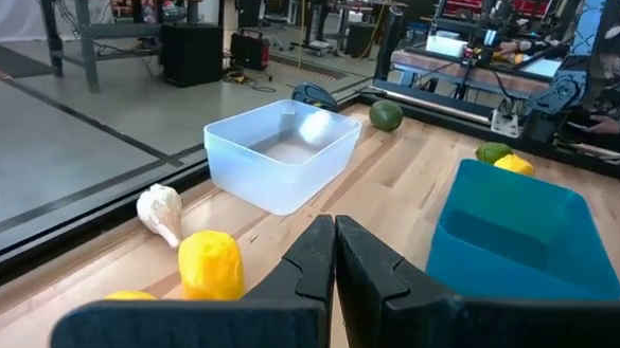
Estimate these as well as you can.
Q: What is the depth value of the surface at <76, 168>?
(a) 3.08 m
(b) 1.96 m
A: (b)
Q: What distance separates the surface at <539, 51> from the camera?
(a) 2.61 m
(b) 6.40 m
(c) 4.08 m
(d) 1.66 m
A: (d)
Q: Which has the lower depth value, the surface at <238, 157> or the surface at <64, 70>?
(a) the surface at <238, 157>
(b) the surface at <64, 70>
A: (a)
